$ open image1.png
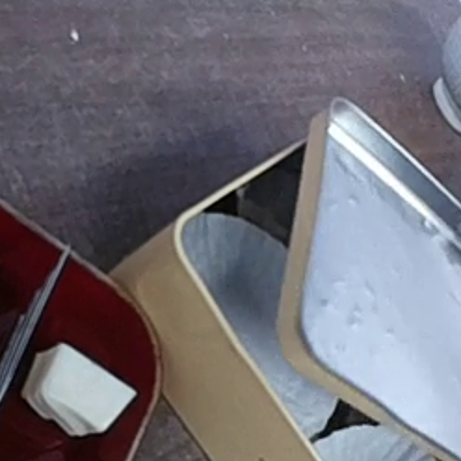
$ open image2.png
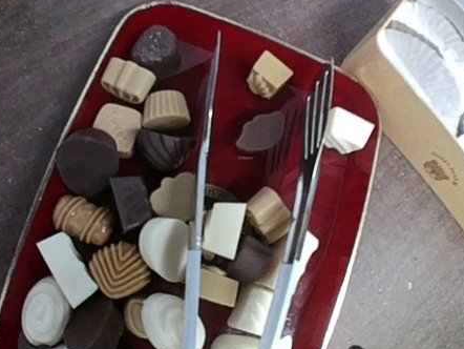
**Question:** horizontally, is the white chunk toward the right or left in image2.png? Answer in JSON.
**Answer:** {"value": "left"}

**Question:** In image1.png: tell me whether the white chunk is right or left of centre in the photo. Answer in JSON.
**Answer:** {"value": "left"}

